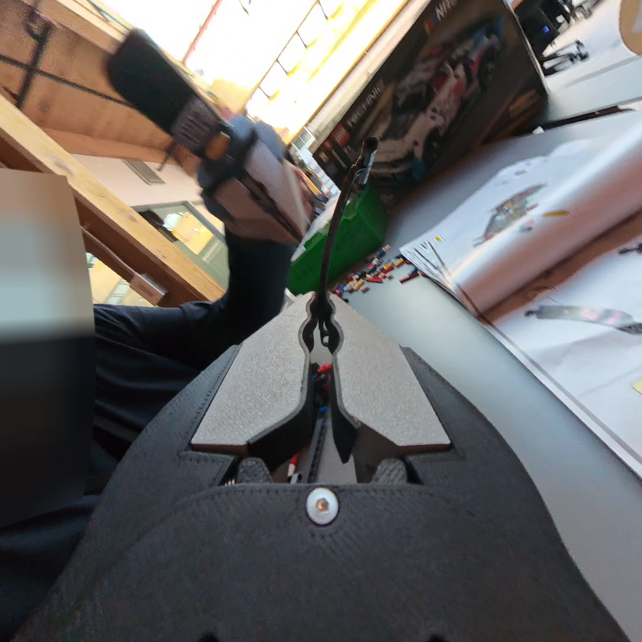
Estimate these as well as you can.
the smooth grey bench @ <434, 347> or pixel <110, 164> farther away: pixel <110, 164>
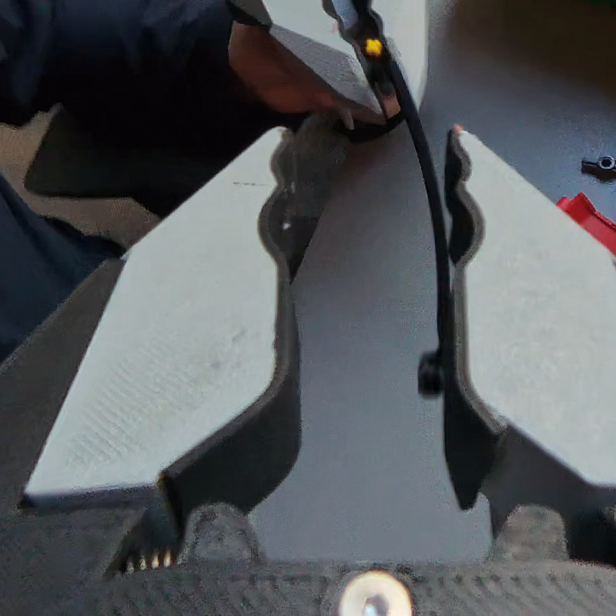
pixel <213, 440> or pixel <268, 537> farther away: pixel <268, 537>
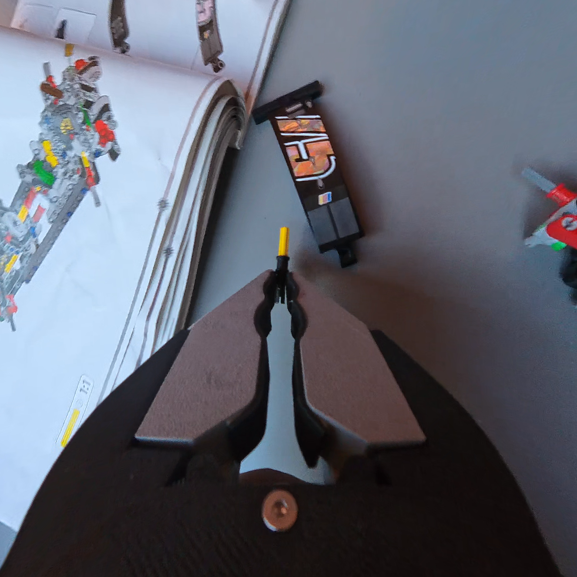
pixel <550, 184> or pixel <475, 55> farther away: pixel <475, 55>
